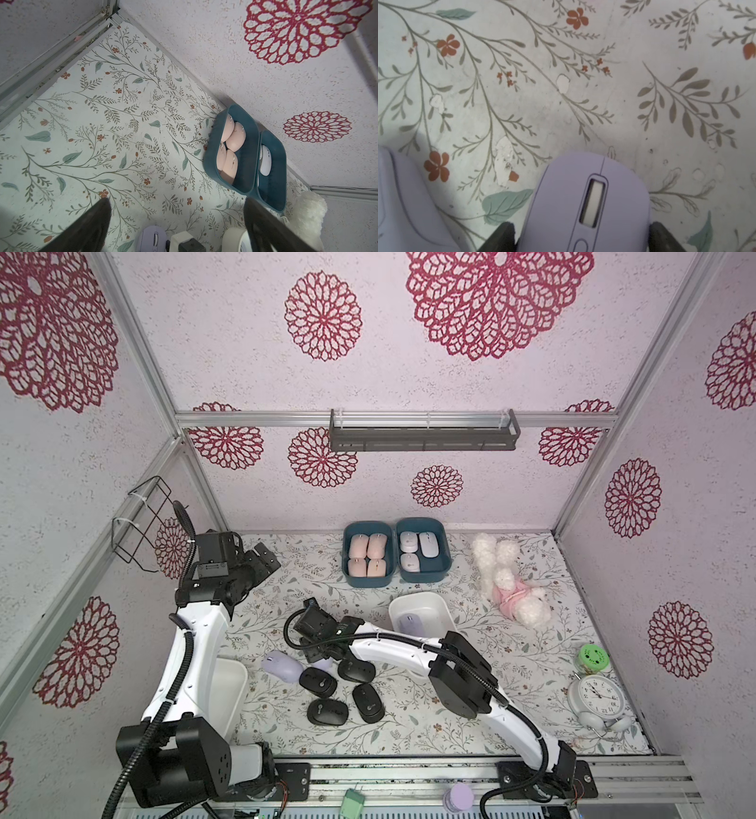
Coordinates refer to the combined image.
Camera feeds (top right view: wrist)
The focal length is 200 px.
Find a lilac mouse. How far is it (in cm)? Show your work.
Pixel: (564, 210)
Edge pixels: (524, 225), (647, 241)
Apparent size = √((647 − 524)² + (241 − 225)²) = 124 px
Real size ≈ 5.1 cm
Depth = focal length × real size / apparent size = 200 × 5.1 / 124 = 8.2 cm
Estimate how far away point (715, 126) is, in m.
0.119
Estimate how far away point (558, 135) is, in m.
0.125
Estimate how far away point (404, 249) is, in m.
0.096
